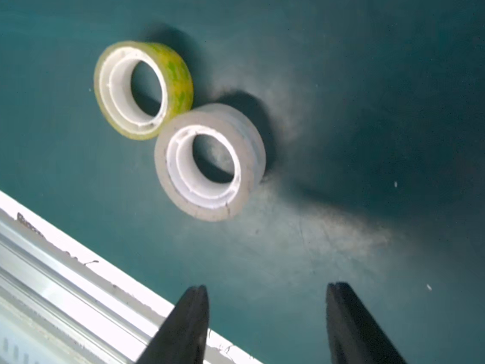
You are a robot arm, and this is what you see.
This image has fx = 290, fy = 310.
How far is the fingertip position from the roll @ <134, 123>? In cm, please. Just the number.
9.3
